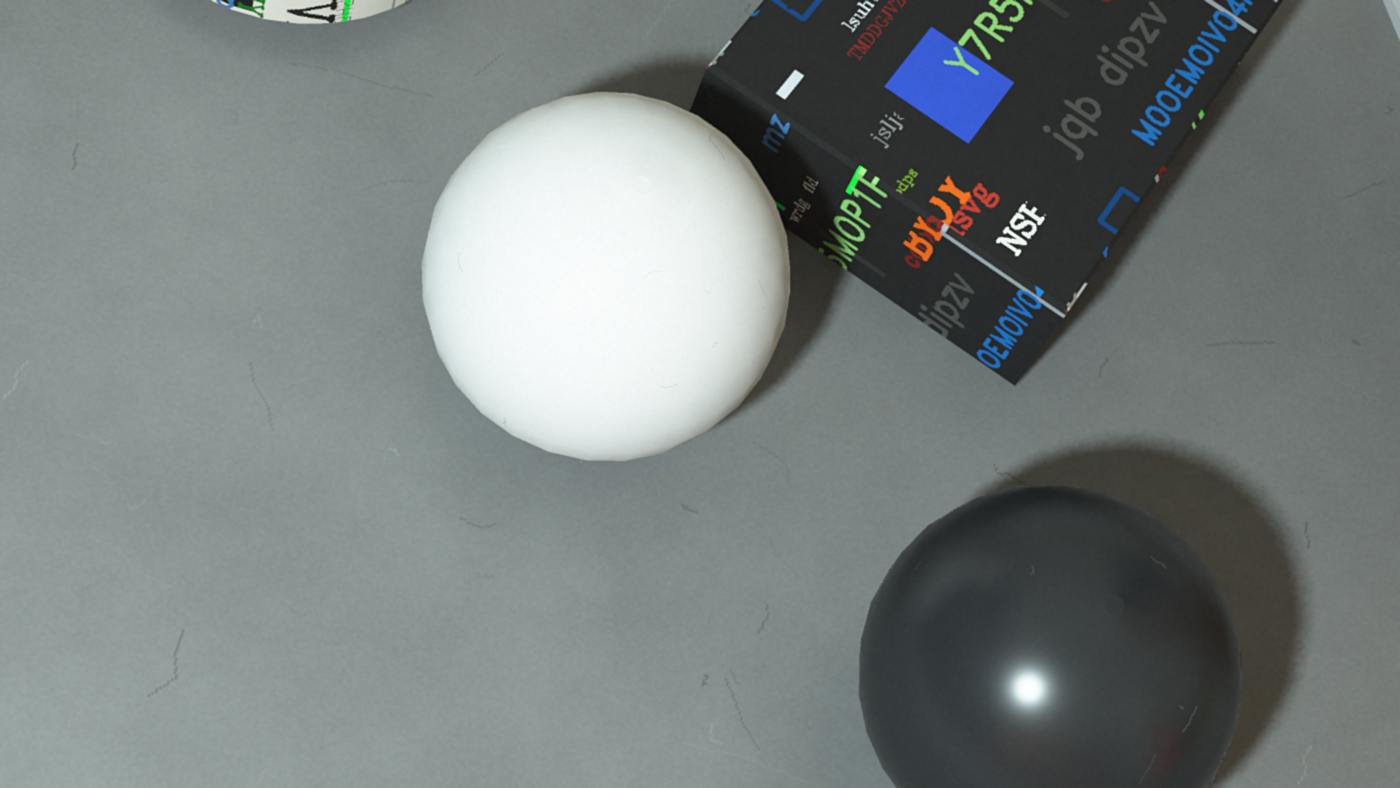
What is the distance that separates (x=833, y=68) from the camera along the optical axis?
0.444 m

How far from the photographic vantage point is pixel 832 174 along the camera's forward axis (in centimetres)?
44.2

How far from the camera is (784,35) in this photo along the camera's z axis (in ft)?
1.460

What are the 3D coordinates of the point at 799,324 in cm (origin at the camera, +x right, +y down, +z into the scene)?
(1.7, -1.2, 45.4)

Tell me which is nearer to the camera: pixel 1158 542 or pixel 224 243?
pixel 1158 542

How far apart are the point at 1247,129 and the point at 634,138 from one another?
5.71 inches

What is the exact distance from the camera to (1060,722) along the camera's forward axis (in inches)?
14.78

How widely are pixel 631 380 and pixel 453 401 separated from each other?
5.0 centimetres

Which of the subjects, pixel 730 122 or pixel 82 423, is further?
pixel 730 122

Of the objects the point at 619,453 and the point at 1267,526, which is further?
the point at 1267,526

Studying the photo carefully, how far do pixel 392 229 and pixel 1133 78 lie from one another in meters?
0.127

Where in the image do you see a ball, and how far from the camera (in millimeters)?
[606, 276], 389 millimeters

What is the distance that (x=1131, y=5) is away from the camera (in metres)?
0.463

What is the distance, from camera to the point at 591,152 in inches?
15.54

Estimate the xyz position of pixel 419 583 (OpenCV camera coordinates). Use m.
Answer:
(-0.043, 0.029, 0.419)

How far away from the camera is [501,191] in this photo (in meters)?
0.396

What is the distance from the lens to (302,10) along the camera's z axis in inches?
17.66

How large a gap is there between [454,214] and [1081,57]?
0.389 feet
